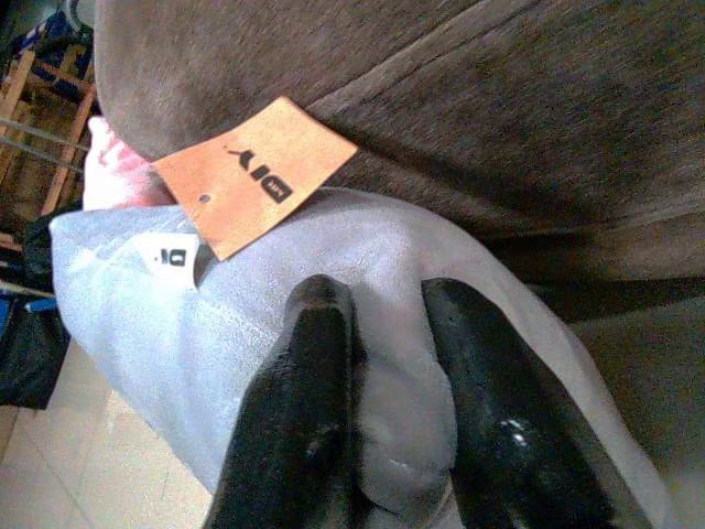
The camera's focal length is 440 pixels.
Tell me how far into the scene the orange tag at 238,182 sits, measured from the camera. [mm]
149
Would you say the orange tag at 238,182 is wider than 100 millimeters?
No.
